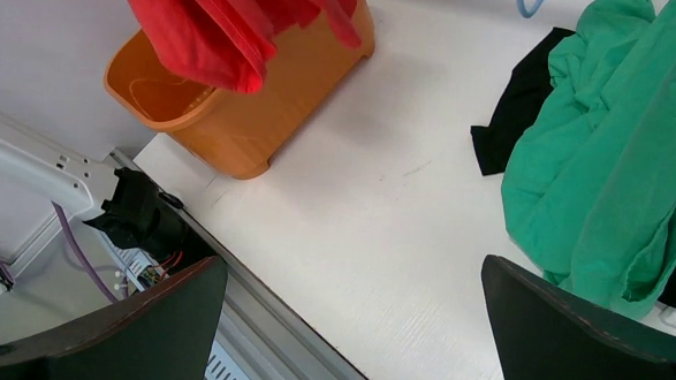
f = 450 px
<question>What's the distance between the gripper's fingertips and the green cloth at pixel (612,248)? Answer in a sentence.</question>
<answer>Distance from the claw tips to the green cloth at pixel (612,248) is estimated at 273 mm.</answer>
